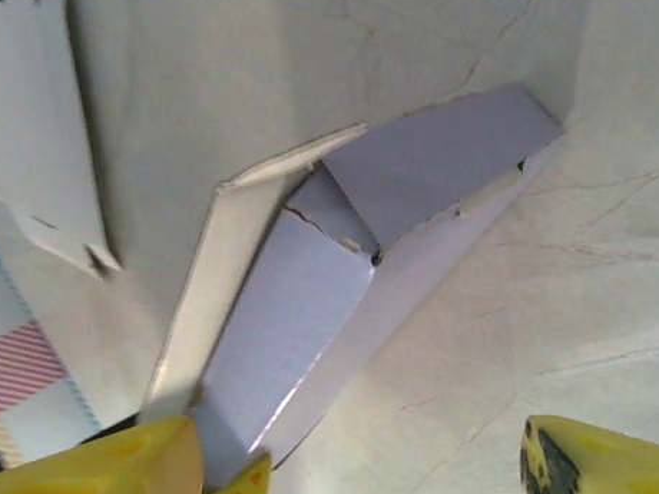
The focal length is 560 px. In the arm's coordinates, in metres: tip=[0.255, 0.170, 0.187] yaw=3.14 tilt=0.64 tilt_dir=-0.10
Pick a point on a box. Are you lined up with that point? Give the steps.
Box: pixel (314, 304)
Where the gripper would land, going straight down: (623, 178)
Gap right in the image ≈ -0.046 m
Gap up in the image ≈ -0.008 m
Image right, in the arm's axes = (cos(yaw), sin(yaw)) = (cos(3.14), sin(3.14)) = (-1.000, 0.002)
Image up, in the arm's axes = (-sin(yaw), cos(yaw)) = (-0.002, -1.000)
Move = gap right × image right + gap up × image up = -0.046 × (-1.000, 0.002) + (-0.008) × (-0.002, -1.000) = (0.046, 0.008) m
New position = tip + move = (0.255, 0.170) + (0.046, 0.008) = (0.301, 0.178) m
Distance to move = √(0.046² + 0.008²) = 0.047 m
Lined up (within 0.02 m)? 0.047 ≥ 0.02, so no
